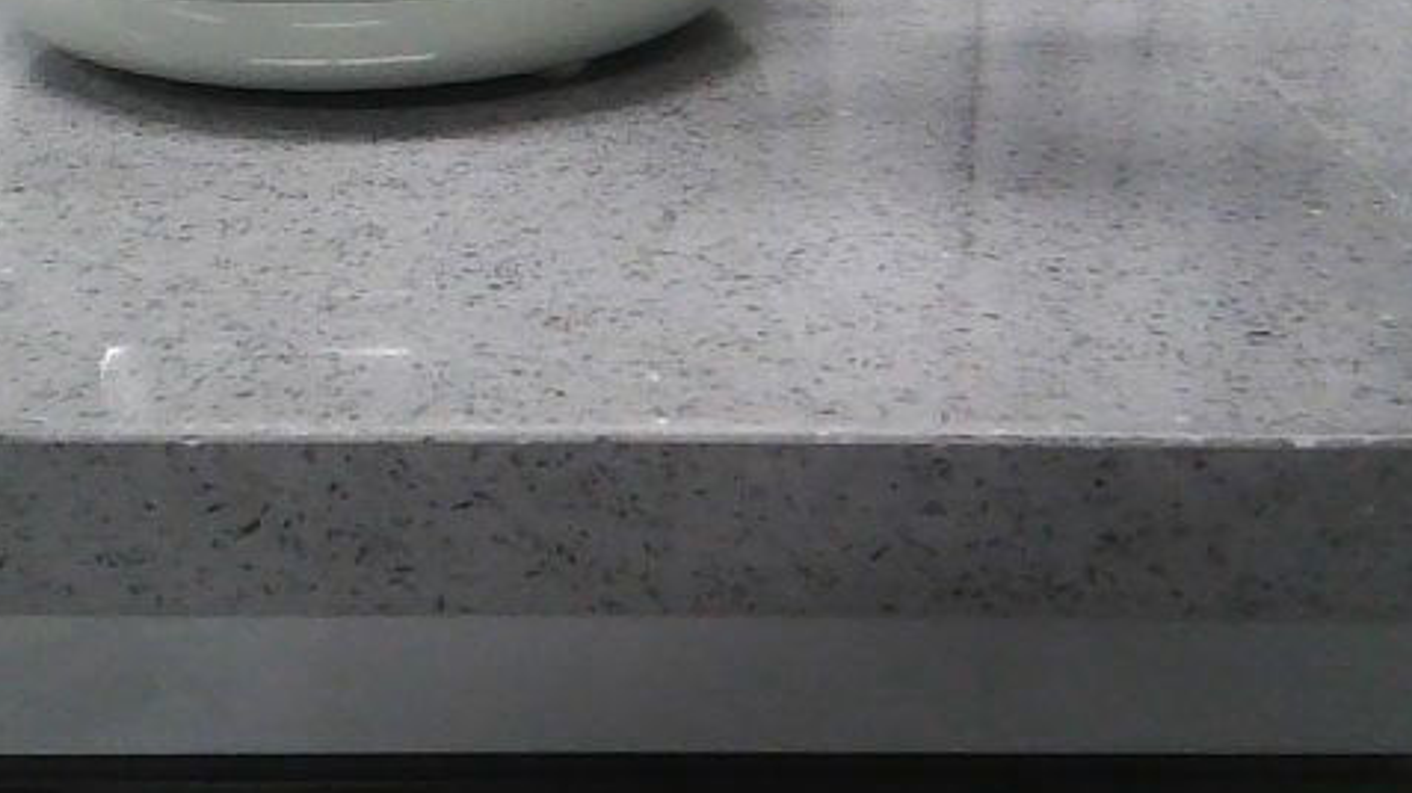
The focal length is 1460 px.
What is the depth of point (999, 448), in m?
0.250
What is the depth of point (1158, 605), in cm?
26.3
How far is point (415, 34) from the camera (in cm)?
35.6
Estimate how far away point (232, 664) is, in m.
0.293
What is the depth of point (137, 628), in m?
0.290
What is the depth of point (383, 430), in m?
0.251
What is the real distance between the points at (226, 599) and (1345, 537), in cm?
20.0
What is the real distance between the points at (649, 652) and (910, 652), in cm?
5.2
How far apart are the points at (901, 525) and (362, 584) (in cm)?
9.7
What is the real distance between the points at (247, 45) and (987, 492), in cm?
20.9
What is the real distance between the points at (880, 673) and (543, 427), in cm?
9.5
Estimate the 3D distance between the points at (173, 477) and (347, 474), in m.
0.031
